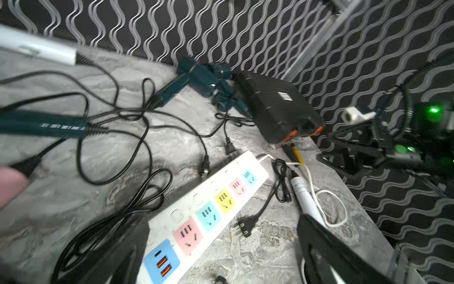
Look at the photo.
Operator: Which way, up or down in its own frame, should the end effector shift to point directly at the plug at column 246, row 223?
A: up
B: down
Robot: B
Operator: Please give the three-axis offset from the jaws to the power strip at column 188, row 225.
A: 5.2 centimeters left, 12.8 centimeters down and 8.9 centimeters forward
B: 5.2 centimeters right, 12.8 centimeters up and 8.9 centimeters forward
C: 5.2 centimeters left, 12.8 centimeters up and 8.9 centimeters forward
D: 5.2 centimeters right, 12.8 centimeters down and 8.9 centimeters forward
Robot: A
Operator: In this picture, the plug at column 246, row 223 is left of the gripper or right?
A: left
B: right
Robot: B
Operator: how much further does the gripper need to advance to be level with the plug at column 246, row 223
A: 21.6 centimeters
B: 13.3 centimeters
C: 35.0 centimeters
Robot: B
